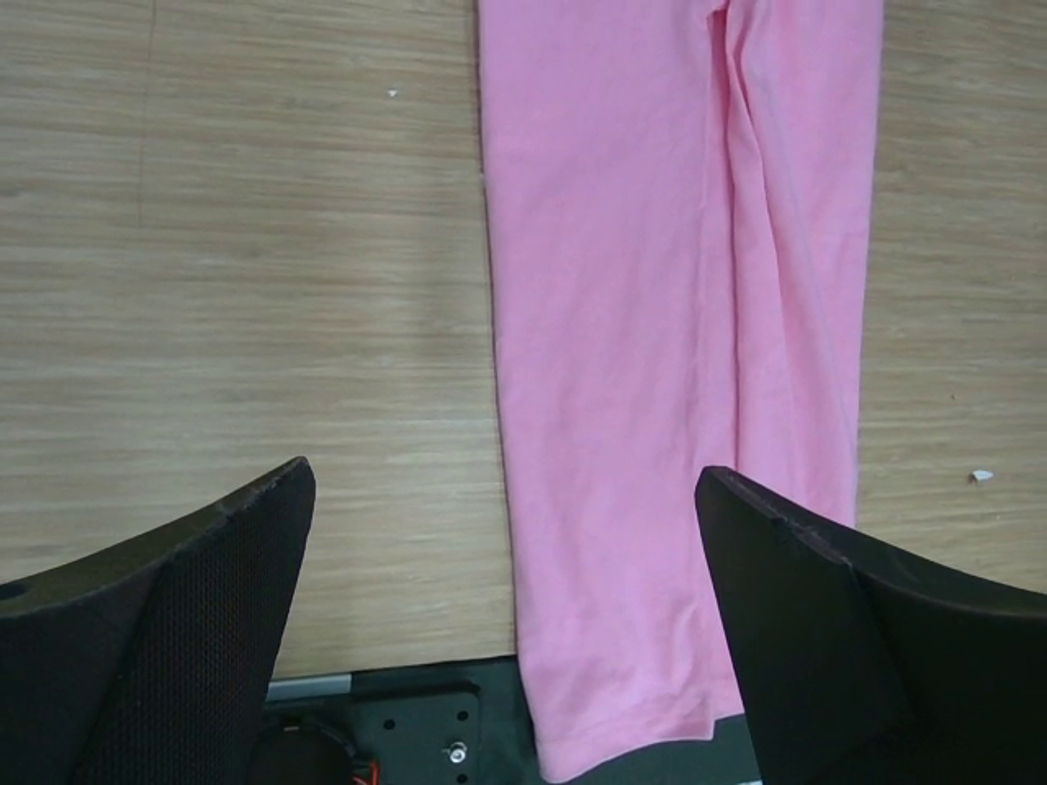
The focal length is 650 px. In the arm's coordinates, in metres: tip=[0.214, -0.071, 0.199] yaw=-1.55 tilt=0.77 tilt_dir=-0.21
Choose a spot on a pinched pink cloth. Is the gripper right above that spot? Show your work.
Pinched pink cloth: pixel (678, 146)
Where the gripper would land: (433, 384)
Error right in the picture ≈ 0.131 m
Error up in the picture ≈ 0.124 m
Picture right, in the arm's axes = (cos(yaw), sin(yaw)) = (cos(-1.55), sin(-1.55)) = (0.021, -1.000)
Picture up, in the arm's axes = (-sin(yaw), cos(yaw)) = (1.000, 0.021)
Move = error right · picture right + error up · picture up = 0.131 · (0.021, -1.000) + 0.124 · (1.000, 0.021) = (0.127, -0.128) m
Target = tip + move = (0.214, -0.071) + (0.127, -0.128) = (0.341, -0.199) m
Distance to move = √(0.127² + (-0.128)²) = 0.180 m
Lined up (within 0.02 m)? 0.180 ≥ 0.02, so no
